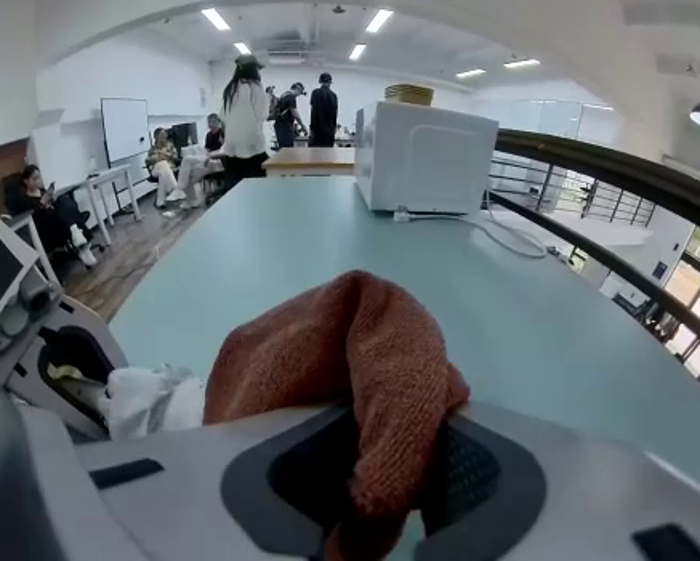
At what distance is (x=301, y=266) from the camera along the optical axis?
0.384m

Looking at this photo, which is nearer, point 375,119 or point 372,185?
point 375,119

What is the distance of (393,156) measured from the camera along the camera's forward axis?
0.484 m

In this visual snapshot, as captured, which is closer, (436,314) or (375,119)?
(436,314)

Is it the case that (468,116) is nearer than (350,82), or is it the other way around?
(468,116)

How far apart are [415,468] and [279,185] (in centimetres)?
88.9

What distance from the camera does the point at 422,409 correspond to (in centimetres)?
8.0

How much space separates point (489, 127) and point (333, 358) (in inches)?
24.12

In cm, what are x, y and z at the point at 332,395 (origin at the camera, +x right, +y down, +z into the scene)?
(-0.9, 5.1, 10.3)

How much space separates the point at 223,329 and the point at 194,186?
11.886 feet

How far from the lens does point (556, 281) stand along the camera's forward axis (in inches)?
13.76

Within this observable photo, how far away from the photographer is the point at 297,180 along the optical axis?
0.880m

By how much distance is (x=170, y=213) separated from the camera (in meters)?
2.988

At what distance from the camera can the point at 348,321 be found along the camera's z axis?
109 mm

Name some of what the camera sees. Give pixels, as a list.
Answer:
- cloth (354,374)

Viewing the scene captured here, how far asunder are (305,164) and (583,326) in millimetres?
1439

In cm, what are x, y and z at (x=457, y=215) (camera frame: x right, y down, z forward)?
(28.4, -17.6, 59.2)

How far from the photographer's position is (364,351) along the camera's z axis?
9.7 cm
